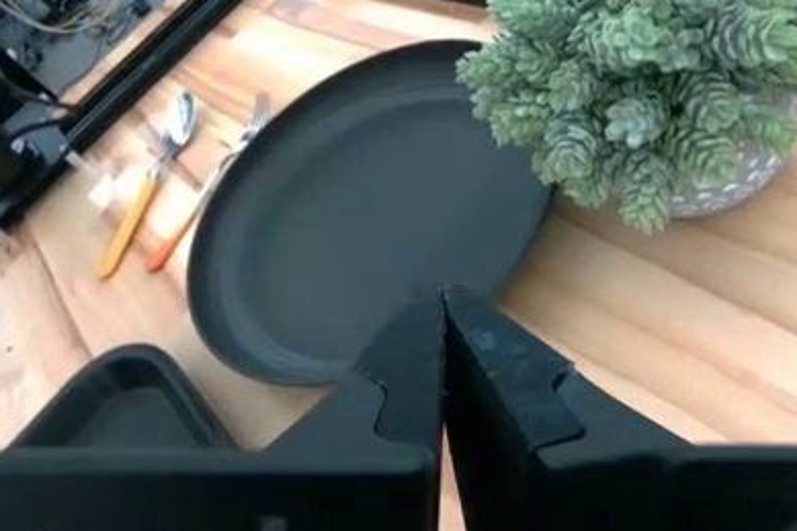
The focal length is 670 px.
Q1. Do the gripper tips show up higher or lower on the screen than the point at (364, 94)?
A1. The gripper tips are lower in the photo.

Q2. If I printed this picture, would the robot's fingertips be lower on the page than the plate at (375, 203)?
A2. Yes.

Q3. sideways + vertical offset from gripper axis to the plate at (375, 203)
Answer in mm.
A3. It's 15 mm to the left and 98 mm down in the gripper's frame.

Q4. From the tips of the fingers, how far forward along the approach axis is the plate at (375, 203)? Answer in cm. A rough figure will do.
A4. The plate at (375, 203): 30 cm.

